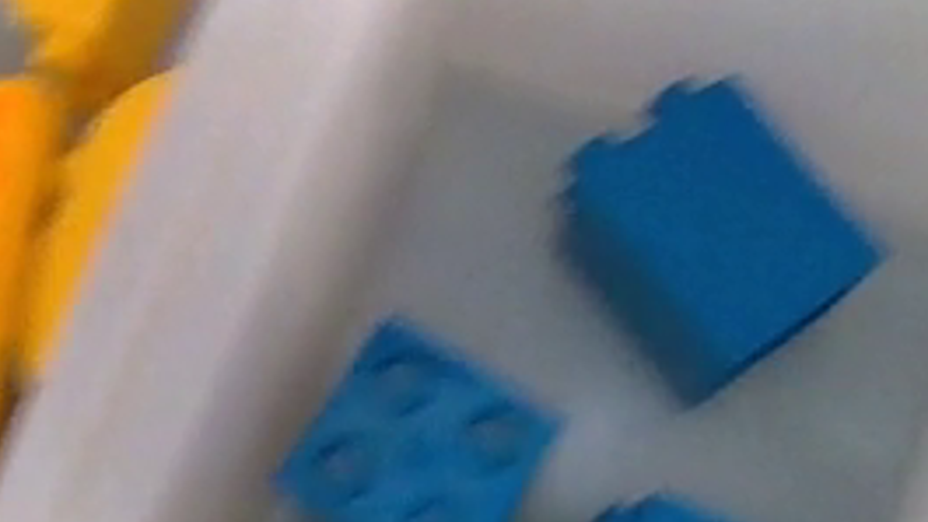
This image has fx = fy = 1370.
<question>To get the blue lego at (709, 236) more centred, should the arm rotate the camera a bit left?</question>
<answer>No</answer>
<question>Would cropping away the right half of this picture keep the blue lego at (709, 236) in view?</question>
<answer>No</answer>
